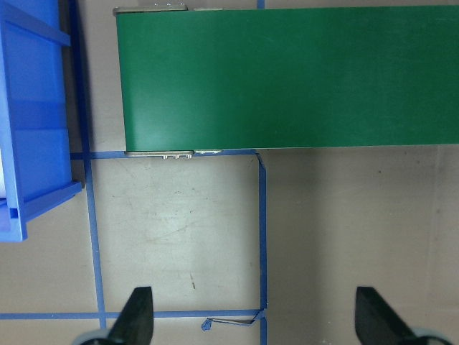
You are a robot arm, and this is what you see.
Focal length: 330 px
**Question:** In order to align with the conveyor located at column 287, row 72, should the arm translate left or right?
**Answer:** right

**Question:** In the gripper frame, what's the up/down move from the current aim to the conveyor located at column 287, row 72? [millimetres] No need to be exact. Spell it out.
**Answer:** one hundred forty-five millimetres up

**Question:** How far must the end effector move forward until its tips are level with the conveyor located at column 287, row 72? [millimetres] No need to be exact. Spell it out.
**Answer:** two hundred twenty-eight millimetres

